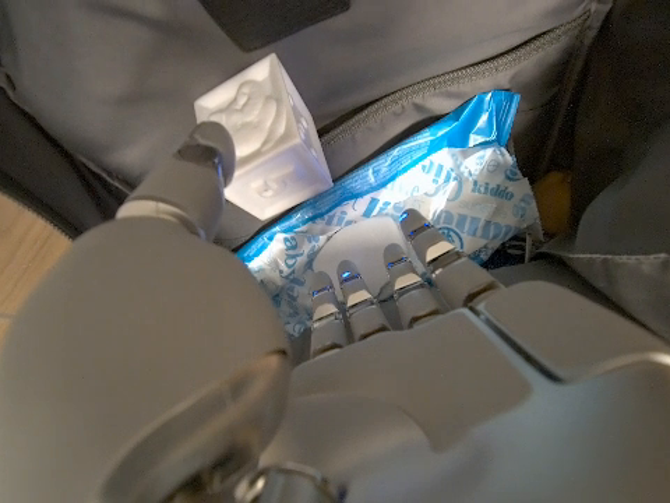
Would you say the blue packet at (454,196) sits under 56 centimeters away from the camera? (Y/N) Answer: Y
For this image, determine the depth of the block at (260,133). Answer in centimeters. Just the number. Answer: 15.1
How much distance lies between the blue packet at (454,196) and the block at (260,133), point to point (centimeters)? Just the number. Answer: 14.7
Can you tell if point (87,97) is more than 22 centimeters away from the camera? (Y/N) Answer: N
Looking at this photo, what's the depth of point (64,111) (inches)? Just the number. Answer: 6.0
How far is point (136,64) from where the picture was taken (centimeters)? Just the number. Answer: 14.5
